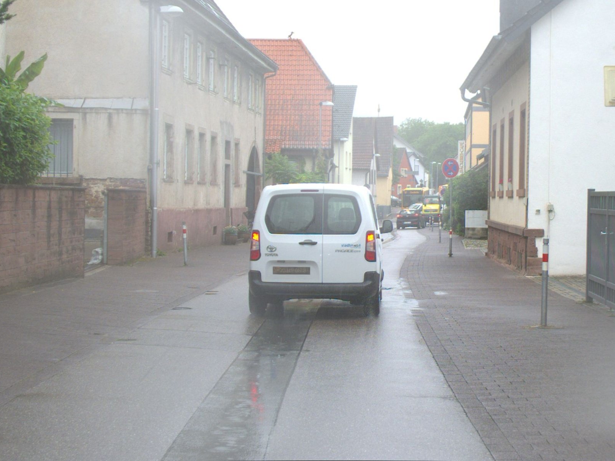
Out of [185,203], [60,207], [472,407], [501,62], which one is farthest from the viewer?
[185,203]

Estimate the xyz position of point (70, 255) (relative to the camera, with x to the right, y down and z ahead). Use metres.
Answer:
(-3.96, 0.42, 22.02)

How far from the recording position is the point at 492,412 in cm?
972

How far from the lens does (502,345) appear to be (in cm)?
1429

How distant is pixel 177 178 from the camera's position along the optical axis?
35551 mm

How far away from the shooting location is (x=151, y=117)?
33.6 meters

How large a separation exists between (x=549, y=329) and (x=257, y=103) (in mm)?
34969

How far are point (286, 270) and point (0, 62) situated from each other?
25.8 ft

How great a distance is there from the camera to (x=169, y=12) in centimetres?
3321

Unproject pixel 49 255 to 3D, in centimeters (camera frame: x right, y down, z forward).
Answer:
(-402, 38, 2059)

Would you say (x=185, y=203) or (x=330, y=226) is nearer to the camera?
(x=330, y=226)

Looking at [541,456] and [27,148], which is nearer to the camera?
[541,456]

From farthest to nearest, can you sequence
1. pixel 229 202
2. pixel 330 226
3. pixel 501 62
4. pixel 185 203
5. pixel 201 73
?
pixel 229 202 → pixel 201 73 → pixel 185 203 → pixel 501 62 → pixel 330 226

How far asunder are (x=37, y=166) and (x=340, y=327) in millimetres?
5380

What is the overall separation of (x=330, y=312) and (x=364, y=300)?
0.61 meters

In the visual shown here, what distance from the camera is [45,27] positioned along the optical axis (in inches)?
1339

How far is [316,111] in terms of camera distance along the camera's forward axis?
66025 millimetres

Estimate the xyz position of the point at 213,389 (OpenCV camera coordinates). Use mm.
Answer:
(-778, 1306, 10898)

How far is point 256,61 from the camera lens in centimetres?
4955

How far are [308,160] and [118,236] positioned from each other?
35733mm

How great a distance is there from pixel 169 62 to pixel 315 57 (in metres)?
35.6

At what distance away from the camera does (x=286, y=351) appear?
1720 centimetres

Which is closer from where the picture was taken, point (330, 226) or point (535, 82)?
point (330, 226)
